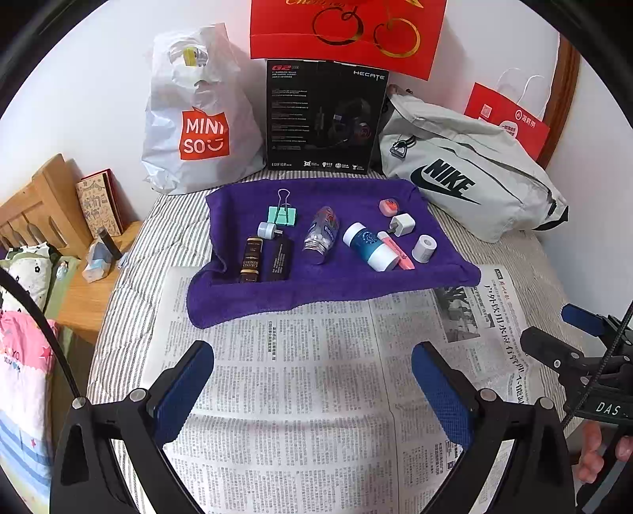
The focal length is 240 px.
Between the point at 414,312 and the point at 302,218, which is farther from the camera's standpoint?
the point at 302,218

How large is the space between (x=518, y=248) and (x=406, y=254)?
0.327m

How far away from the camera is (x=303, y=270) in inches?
12.26

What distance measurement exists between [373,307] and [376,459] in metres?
0.178

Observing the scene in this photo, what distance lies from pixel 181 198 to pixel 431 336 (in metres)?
0.475

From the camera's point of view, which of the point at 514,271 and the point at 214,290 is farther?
the point at 514,271

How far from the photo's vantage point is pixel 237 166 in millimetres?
394

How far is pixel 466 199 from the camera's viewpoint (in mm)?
358

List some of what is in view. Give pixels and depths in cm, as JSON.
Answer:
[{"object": "fuzzy purple towel", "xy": [325, 285], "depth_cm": 26.8}, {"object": "grey-and-white striped sheet", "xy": [134, 254], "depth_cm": 31.5}, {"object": "black logo", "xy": [464, 181], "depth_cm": 34.6}, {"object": "newspaper", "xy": [317, 376], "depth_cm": 23.6}, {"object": "orange logo", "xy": [198, 119], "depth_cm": 28.4}, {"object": "upright black headset box", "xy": [325, 115], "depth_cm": 36.7}]

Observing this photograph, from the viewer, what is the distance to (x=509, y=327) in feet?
0.898

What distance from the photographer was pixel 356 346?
0.851ft

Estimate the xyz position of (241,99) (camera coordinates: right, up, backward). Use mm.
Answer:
(-111, 272, -291)

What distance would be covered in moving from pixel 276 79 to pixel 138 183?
0.498m

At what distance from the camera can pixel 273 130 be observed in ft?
1.271

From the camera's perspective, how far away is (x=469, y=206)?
0.362 metres

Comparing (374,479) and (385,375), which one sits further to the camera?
(385,375)

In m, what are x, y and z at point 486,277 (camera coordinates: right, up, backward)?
(0.280, -0.005, -0.322)

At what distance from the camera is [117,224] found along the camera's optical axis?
0.552 meters
